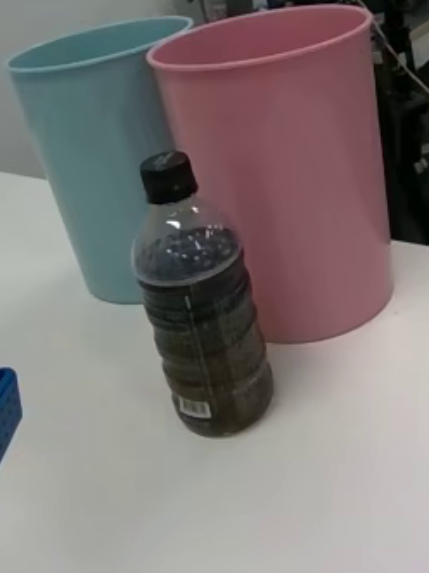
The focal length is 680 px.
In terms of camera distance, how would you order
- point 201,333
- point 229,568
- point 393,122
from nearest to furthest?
1. point 229,568
2. point 201,333
3. point 393,122

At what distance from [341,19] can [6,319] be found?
40.0 centimetres

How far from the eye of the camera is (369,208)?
48.7cm

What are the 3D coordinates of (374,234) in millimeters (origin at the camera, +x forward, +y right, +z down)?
(502, 120, -39)

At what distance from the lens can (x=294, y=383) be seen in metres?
0.488

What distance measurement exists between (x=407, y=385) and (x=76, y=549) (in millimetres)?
227

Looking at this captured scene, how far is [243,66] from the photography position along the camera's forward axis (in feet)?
1.329

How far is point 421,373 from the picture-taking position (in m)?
0.468

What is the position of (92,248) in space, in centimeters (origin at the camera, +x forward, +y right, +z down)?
(60.6, -10.6, -3.5)

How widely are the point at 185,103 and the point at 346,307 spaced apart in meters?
0.193

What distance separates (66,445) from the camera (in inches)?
19.17

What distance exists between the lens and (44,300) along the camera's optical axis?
2.183 ft

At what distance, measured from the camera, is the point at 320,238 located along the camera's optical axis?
475 millimetres

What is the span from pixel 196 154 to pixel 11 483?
0.246 metres

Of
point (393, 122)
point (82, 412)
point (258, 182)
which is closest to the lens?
point (258, 182)

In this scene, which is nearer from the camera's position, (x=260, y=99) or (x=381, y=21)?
(x=260, y=99)

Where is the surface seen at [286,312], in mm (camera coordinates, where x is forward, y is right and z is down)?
(511, 54, 18)

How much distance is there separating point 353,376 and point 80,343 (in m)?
0.237

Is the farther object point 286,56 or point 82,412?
point 82,412

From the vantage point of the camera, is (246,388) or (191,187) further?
(246,388)

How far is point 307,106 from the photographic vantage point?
16.61 inches

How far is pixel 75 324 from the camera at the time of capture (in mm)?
617

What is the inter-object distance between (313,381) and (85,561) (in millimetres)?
183
